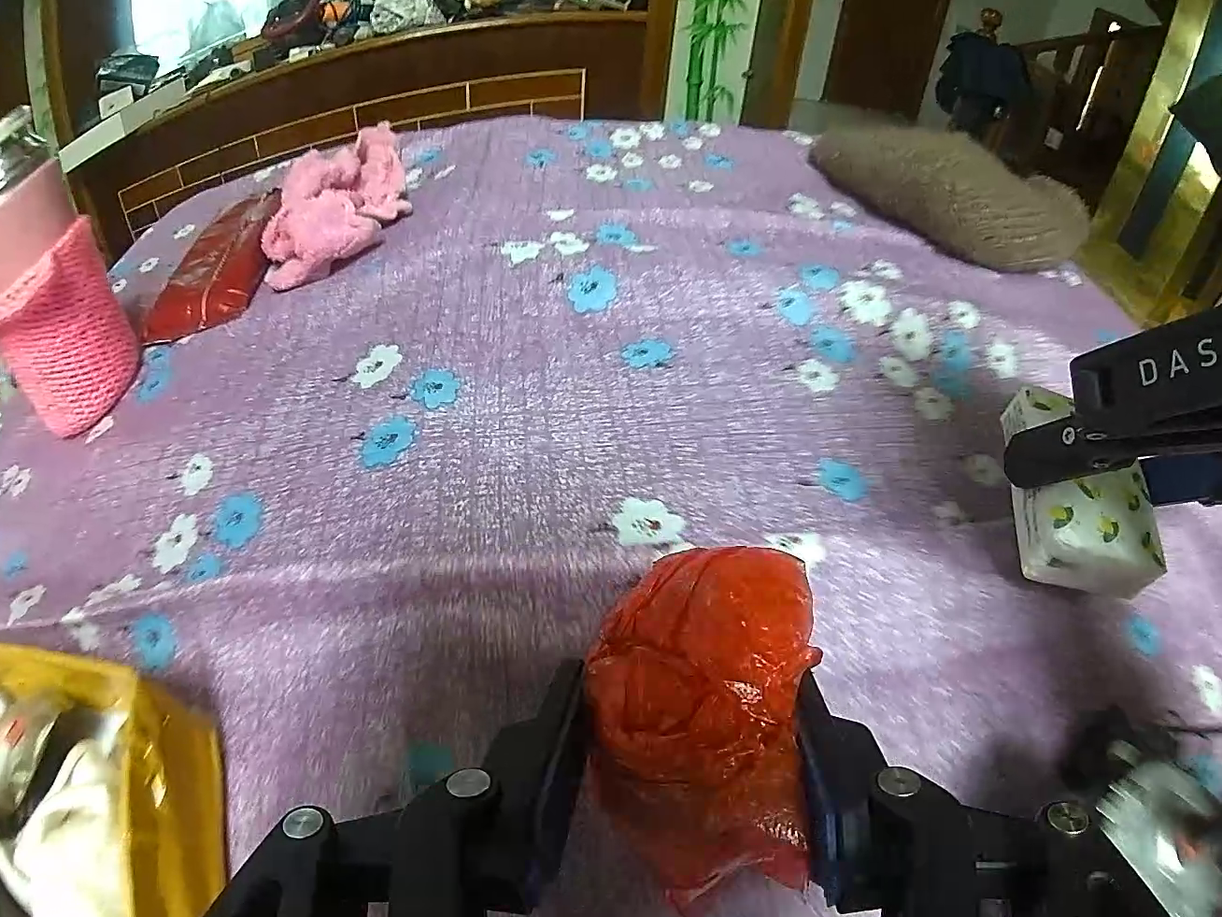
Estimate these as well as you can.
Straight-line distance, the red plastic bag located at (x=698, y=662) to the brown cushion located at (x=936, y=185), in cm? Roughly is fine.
37 cm
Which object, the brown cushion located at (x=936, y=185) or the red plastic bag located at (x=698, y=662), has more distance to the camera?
the brown cushion
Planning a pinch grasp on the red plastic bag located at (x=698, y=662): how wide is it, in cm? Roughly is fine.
4 cm
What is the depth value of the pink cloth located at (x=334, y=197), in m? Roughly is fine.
0.25 m
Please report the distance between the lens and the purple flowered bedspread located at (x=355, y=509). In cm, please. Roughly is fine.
17 cm
